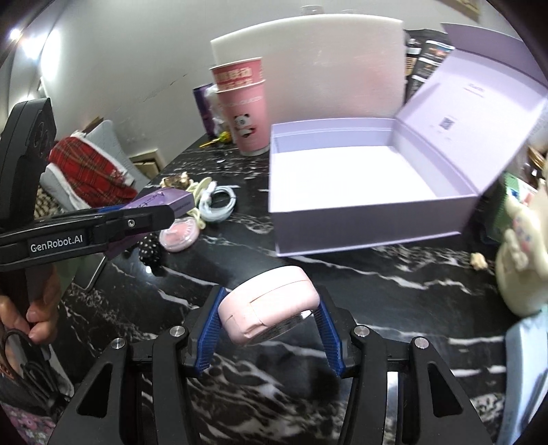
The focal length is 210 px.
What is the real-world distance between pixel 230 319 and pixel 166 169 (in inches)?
17.42

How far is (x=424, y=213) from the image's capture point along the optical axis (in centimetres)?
16.0

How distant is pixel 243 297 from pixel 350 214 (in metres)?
0.120

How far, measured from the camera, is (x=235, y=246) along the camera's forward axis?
229mm

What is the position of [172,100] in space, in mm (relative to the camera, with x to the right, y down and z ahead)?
(-374, -515, 630)

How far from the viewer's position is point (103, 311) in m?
0.193

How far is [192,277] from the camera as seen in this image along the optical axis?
0.688 ft

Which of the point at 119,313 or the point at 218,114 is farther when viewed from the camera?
the point at 218,114

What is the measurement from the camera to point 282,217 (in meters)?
0.170

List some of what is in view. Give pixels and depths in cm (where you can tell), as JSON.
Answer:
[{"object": "round pink compact", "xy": [269, 305], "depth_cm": 7.8}, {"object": "cream figurine", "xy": [517, 260]}, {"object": "pink blush pan", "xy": [180, 233], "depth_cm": 24.6}, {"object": "open lilac gift box", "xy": [346, 178], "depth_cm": 27.2}]

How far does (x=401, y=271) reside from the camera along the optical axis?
17.0 cm

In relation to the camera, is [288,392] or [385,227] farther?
[385,227]

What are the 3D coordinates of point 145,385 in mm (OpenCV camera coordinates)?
(-116, 140, 132)

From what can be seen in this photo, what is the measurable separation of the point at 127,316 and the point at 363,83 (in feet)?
1.539

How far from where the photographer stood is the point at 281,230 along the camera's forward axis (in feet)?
0.598

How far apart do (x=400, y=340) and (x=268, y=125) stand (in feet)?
1.208

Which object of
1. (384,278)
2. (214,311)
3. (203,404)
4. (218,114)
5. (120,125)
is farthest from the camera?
(120,125)

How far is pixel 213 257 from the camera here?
0.735 feet
